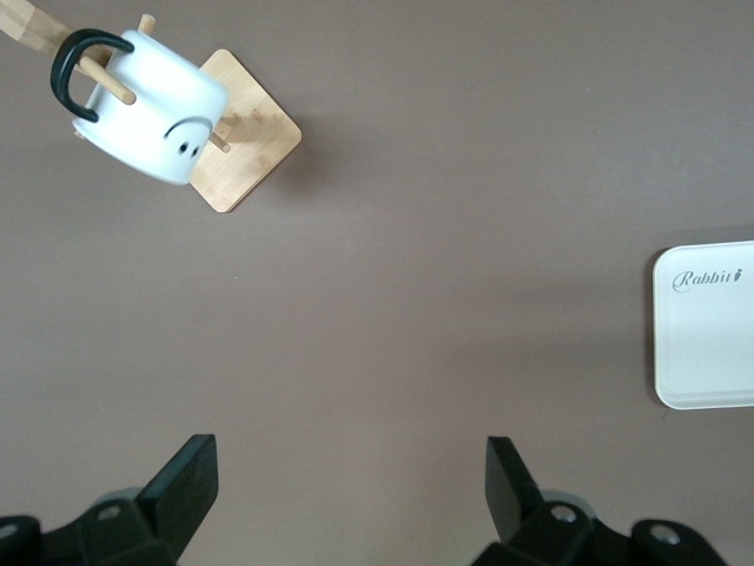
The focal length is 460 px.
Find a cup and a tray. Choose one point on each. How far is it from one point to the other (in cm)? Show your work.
Cup: pixel (147, 106), depth ≈ 32.7 cm
Tray: pixel (707, 342), depth ≈ 60.7 cm
Gap across the image ≈ 64.0 cm
Depth gap = 60.7 - 32.7 = 28.0 cm
Total distance = sqrt(gap across the image^2 + depth gap^2) = sqrt(64.0^2 + 28.0^2) = 69.9 cm
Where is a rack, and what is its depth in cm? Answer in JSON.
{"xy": [242, 146], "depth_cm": 61.6}
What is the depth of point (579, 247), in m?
0.609
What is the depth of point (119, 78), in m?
0.321
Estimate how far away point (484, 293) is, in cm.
62.4
